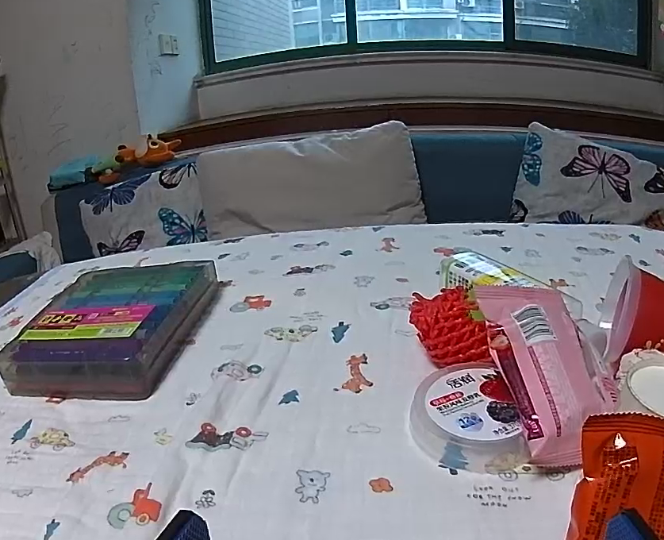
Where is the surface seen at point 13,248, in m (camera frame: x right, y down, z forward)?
(-1.201, -0.148, 1.563)

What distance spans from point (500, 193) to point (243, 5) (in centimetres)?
155.0

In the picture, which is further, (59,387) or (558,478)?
(59,387)

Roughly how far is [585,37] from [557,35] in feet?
0.447

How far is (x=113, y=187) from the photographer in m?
1.429

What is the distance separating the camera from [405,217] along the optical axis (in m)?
1.294

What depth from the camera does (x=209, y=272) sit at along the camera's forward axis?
0.536m

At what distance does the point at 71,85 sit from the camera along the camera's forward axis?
153.3 cm

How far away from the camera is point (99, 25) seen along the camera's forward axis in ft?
4.755

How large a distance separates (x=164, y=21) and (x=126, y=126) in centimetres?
51.0

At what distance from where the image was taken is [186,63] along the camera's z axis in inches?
76.77

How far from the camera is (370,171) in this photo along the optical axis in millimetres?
1272

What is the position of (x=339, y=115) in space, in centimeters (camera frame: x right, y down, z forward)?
(1.2, -53.8, 164.3)

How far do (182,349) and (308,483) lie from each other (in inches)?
8.99

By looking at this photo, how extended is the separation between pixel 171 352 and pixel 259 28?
2051 millimetres

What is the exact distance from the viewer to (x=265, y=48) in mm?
2108

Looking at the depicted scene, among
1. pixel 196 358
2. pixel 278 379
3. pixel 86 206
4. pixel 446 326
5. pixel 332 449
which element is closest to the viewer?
pixel 332 449

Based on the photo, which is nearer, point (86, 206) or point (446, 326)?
point (446, 326)

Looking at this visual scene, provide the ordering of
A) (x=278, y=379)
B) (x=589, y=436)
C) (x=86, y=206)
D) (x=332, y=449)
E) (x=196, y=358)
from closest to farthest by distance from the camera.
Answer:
(x=589, y=436) < (x=332, y=449) < (x=278, y=379) < (x=196, y=358) < (x=86, y=206)

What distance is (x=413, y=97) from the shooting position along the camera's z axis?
6.379ft

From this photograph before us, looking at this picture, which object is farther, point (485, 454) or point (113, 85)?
point (113, 85)

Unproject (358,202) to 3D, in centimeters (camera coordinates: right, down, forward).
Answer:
(6.7, -17.6, 127.2)

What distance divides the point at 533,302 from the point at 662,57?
217.2cm
